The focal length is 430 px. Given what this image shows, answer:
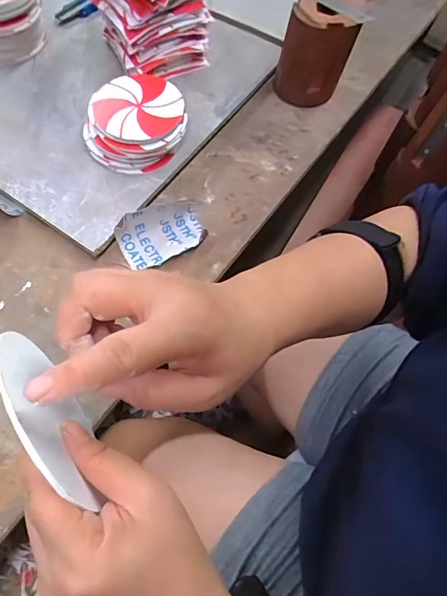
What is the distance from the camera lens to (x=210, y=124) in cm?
54.4

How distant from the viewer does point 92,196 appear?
471 millimetres

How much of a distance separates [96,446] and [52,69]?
54.6cm

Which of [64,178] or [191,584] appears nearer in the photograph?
[191,584]

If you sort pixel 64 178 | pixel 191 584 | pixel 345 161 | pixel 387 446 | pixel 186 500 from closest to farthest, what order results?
pixel 191 584, pixel 387 446, pixel 186 500, pixel 64 178, pixel 345 161

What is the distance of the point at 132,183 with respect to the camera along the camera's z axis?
19.07 inches

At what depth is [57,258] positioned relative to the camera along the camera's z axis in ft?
1.473

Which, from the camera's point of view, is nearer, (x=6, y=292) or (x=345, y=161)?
(x=6, y=292)

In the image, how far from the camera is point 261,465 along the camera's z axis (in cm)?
46.7

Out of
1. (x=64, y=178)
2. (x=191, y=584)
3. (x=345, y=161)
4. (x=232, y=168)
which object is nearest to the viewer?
(x=191, y=584)

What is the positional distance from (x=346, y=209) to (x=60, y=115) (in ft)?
1.722

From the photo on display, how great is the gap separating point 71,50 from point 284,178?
342mm

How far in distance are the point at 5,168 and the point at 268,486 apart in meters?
0.454

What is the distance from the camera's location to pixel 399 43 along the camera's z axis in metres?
0.657

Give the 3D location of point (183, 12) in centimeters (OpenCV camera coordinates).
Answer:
(-5.5, -33.2, 52.4)

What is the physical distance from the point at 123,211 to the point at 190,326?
0.319m

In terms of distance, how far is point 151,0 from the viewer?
0.477 metres

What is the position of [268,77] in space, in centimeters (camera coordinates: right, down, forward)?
(4.9, -28.6, 60.2)

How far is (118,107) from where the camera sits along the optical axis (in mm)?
483

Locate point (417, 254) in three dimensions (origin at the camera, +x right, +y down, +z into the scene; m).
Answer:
(0.120, -0.027, 0.313)

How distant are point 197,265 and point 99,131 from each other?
0.186 metres

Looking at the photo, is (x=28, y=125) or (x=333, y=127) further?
(x=333, y=127)

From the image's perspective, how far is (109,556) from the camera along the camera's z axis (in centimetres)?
16.1
